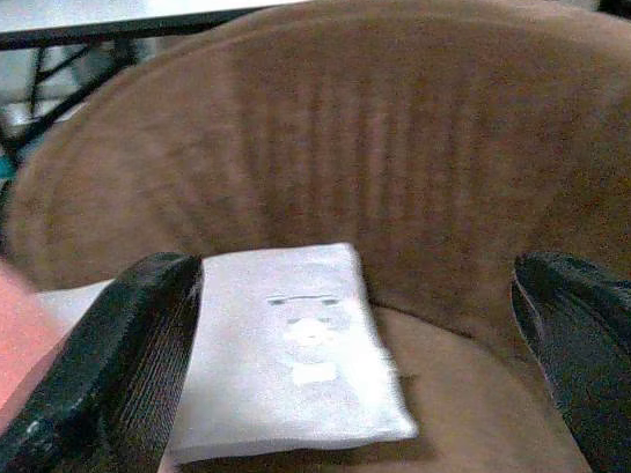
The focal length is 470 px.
Is the spot at pixel (x=81, y=352) set back farther from the camera than the white flat cushion near (x=286, y=349)?
[A] Yes
[B] No
-> B
Tell me the distance from the camera to the spot at pixel (x=188, y=175).
[A] 33.3 cm
[B] 62.2 cm
[C] 116.1 cm
-> B
Depth of the spot at pixel (x=213, y=428) from the viewer?
[A] 60.3 cm
[B] 88.6 cm
[C] 41.1 cm
[D] 130.2 cm
-> C
Which is nearer to the camera, would you say: the spot at pixel (x=249, y=214) or the spot at pixel (x=332, y=265)?
[A] the spot at pixel (x=249, y=214)
[B] the spot at pixel (x=332, y=265)
-> B
